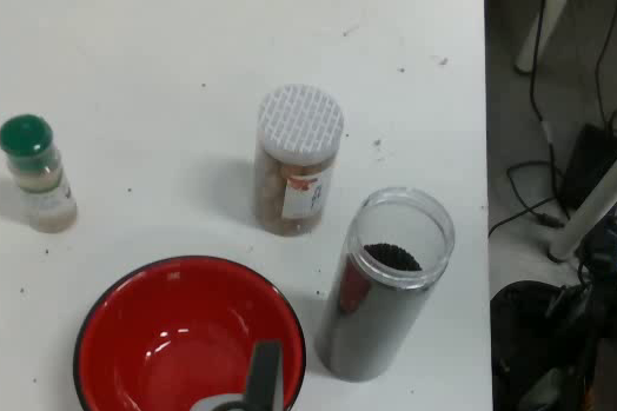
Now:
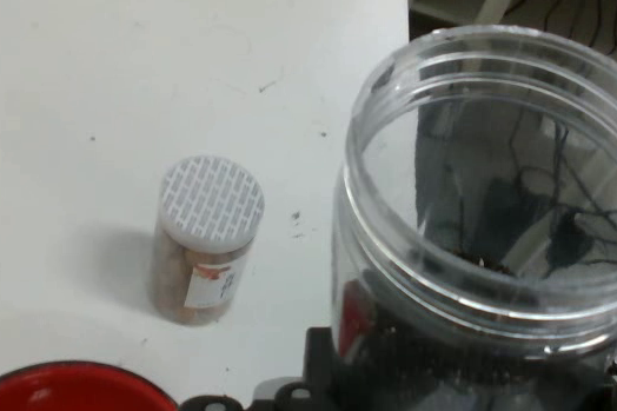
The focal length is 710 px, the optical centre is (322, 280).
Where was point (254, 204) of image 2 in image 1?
[336, 122]
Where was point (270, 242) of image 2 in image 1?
[354, 165]
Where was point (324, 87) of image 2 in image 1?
[402, 28]
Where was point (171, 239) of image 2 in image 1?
[268, 155]
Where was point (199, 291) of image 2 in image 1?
[293, 202]
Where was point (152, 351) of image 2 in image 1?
[257, 256]
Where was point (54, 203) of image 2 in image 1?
[175, 139]
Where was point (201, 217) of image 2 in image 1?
[292, 134]
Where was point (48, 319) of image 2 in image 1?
[175, 231]
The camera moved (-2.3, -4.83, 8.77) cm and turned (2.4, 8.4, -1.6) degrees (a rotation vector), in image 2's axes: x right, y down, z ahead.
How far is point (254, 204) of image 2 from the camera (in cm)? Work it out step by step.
Same point in image 1: (336, 122)
Lens distortion: small
Corrected for the turn = (336, 122) rotated by (-2.4, -8.4, 1.6) degrees = (236, 151)
Parallax in y = 151 − 204 = -53 px
Pixels from centre = 151 − 280 = -129 px
Depth = (focal length × move down − pixels from centre × move ahead) / parallax = (710 × (-4.83) − (-129) × 8.77) / (-53) = (-3429.3 − (-1131.33)) / (-53) = -2297.97 / (-53) = 43.4 cm
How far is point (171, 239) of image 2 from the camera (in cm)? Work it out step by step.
Same point in image 1: (268, 155)
Lens distortion: small
Corrected for the turn = (268, 155) rotated by (-2.4, -8.4, 1.6) degrees = (165, 180)
Parallax in y = 180 − 239 = -59 px
Pixels from centre = 180 − 280 = -100 px
Depth = (focal length × move down − pixels from centre × move ahead) / parallax = (710 × (-4.83) − (-100) × 8.77) / (-59) = (-3429.3 − (-877)) / (-59) = -2552.3 / (-59) = 43.3 cm
